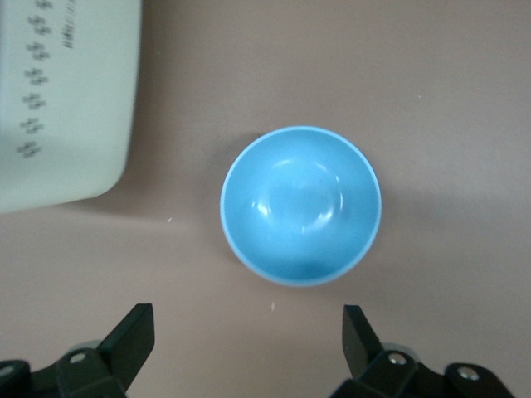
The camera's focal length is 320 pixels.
Estimate the gripper-frame move that brings the fingertips to the blue bowl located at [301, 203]. 4.2 cm right; 4.8 cm up; 15.1 cm forward
